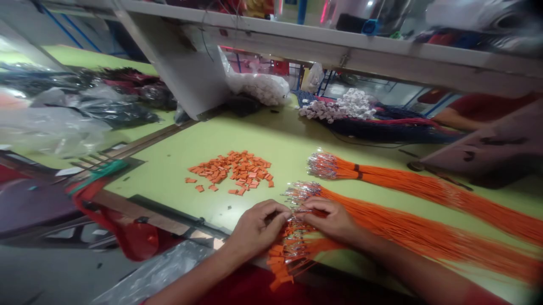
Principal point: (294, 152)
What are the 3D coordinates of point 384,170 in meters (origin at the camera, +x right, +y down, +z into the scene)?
(0.274, 0.071, 0.408)

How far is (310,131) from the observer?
576mm

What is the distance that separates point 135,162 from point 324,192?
0.523 metres

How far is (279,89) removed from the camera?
0.622m

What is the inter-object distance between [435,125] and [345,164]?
64.0 centimetres

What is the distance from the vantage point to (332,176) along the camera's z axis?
37.3 cm

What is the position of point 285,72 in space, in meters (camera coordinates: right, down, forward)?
(-0.211, -2.774, 3.507)

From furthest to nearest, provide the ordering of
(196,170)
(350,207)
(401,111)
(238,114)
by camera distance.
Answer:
(401,111), (238,114), (196,170), (350,207)

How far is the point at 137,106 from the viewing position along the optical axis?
48.5 cm

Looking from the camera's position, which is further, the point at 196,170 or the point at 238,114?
the point at 238,114

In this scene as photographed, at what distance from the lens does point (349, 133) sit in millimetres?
573

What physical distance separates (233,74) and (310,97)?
0.402m

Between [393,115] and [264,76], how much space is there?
28.06 inches

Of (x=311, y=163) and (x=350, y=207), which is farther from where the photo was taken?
(x=311, y=163)

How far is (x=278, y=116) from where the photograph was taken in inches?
25.25

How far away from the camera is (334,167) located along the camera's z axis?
0.380m

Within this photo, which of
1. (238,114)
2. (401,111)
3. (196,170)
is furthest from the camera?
(401,111)

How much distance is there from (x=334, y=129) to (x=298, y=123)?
6.43 inches

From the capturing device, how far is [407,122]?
651 mm

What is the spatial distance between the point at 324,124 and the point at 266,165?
0.375 meters

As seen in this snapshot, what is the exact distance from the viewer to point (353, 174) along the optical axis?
1.266 feet

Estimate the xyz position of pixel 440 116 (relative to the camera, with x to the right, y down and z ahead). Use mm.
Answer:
(871, -287, 805)
